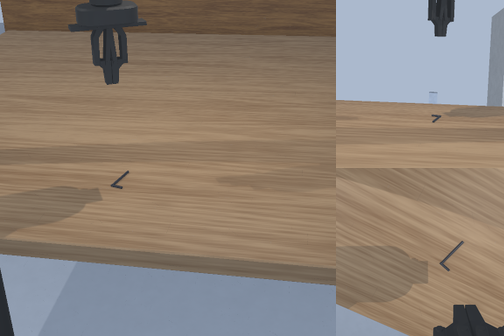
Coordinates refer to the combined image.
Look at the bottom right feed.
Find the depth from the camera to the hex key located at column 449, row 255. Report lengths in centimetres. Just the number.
30.3
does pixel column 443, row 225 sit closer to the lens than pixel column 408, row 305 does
yes
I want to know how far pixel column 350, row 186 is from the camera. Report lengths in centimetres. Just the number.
29.2
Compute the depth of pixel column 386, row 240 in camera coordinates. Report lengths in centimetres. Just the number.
31.0
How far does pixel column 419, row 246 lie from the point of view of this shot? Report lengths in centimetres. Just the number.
30.7
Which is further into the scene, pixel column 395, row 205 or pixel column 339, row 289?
pixel column 339, row 289
